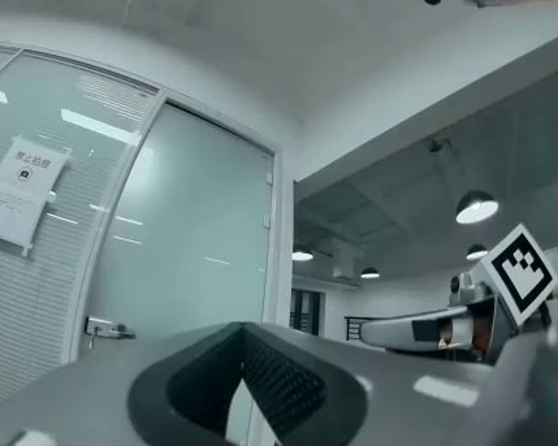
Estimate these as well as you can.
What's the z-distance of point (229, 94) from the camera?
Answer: 1202 mm.
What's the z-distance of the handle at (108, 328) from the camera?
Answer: 504 mm.
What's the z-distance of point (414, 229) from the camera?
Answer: 4348 mm.
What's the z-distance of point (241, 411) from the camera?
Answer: 708 mm.
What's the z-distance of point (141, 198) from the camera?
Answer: 725 mm.
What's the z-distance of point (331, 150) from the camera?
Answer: 1217 mm.
